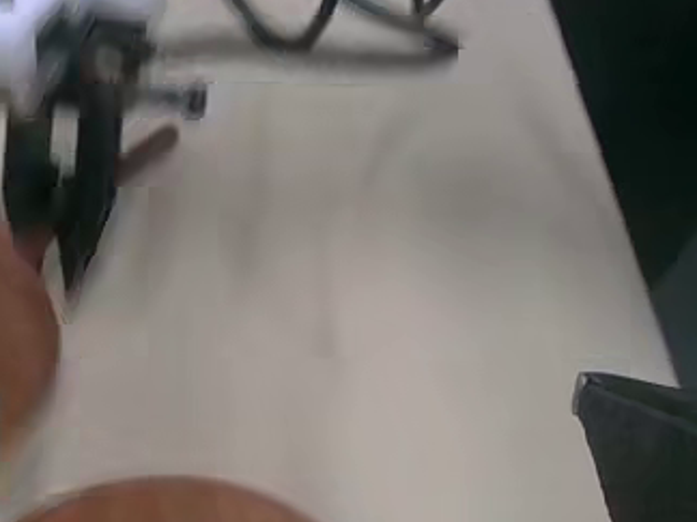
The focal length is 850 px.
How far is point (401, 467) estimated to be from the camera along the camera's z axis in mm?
301

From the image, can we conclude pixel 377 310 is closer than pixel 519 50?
Yes

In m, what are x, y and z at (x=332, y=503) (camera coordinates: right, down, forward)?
(-0.005, 0.082, 0.286)

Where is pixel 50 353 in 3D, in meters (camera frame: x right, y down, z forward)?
(-0.090, 0.028, 0.247)

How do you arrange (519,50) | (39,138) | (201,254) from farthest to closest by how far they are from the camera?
(519,50)
(201,254)
(39,138)

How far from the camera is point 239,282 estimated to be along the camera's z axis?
0.37 meters

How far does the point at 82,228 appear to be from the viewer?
1.090 ft

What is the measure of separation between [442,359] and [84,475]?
0.15 m

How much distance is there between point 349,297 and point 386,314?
0.02m

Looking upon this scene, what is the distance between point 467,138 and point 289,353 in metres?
0.19

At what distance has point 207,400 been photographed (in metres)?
0.32

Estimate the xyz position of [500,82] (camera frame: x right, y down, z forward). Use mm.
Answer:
(86, -102, 522)

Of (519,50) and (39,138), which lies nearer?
(39,138)

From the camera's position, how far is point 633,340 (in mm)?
364

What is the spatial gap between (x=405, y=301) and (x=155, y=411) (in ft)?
0.39

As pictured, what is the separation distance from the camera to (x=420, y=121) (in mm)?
485

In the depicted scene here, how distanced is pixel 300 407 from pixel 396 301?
7.3 centimetres

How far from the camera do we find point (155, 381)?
1.054 ft

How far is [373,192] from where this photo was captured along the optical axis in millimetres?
431

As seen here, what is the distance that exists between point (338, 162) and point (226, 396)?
0.557ft

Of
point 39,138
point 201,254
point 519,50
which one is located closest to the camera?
point 39,138

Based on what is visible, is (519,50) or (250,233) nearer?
(250,233)

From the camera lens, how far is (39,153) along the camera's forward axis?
0.31 m
